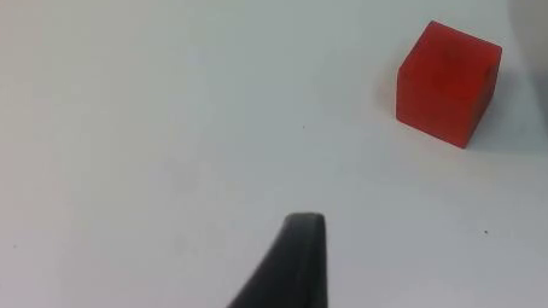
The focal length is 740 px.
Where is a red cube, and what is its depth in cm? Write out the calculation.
Position in the image: (447, 75)
Edges: (425, 131), (466, 34)
Apparent span = sqrt((466 - 425)^2 + (131 - 34)^2) = 105 px
Physical span: about 6.5 cm
Distance = focal length * physical span / apparent span = 740 * 6.5 / 105 = 45.8 cm
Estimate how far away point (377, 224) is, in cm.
42.9
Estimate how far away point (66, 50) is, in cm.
52.1
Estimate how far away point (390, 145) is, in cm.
46.3
